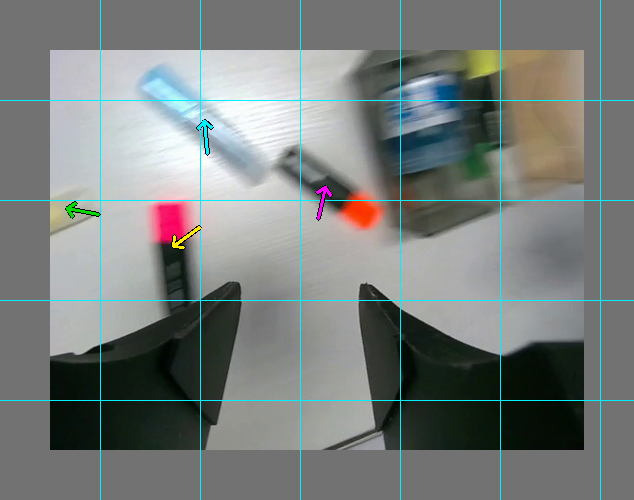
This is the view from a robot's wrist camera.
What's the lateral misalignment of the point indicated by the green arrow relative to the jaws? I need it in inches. Left by 7.4 inches.
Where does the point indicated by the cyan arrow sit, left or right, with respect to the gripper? Left.
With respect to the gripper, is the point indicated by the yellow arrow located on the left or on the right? Left.
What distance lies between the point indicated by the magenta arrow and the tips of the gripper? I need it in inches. 6.6 inches.
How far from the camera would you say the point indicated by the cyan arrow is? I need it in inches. 10.6 inches.
